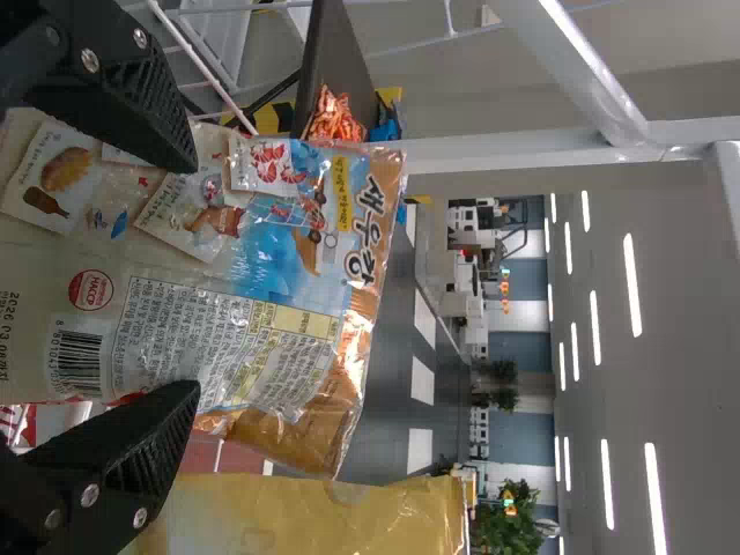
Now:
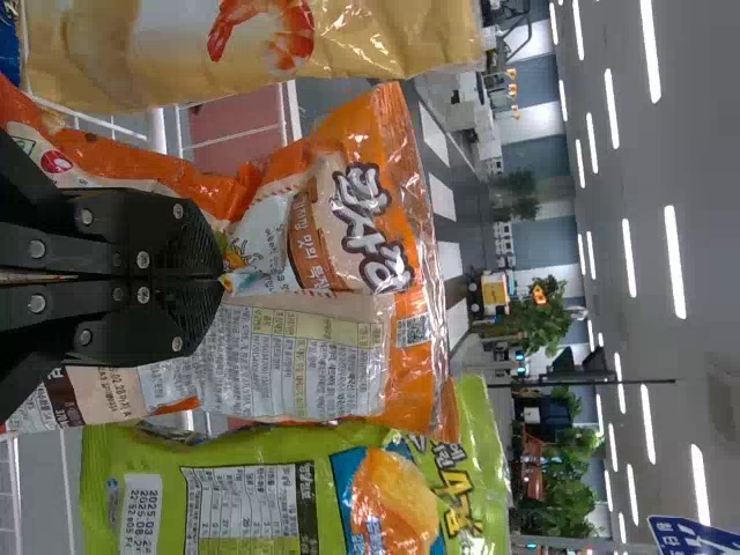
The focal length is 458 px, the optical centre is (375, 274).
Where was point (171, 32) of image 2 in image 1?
out of view
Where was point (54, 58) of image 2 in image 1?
out of view
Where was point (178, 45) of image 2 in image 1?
out of view
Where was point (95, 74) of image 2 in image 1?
out of view
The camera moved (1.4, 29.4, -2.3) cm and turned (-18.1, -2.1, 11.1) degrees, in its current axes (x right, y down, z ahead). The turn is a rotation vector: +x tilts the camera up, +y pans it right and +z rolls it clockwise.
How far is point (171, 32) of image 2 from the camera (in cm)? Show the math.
Same point in image 1: out of view, so can't triangulate
Depth by eye: about 20.7 cm
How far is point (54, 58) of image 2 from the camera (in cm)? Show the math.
Same point in image 1: out of view, so can't triangulate
Depth by eye: about 21.8 cm
